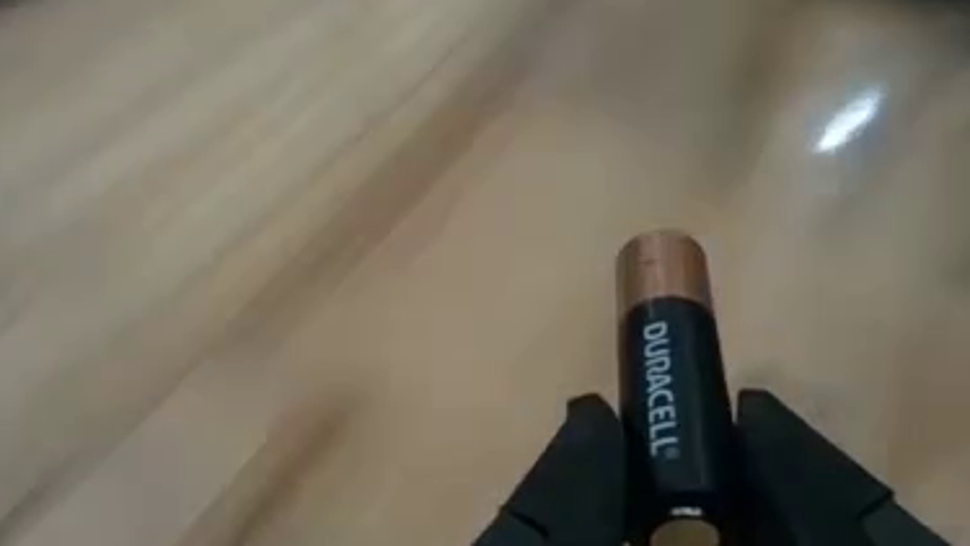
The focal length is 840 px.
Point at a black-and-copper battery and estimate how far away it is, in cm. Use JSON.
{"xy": [673, 386], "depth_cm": 9.8}
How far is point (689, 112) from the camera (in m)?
0.491
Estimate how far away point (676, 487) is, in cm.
8.6
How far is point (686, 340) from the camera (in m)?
0.104
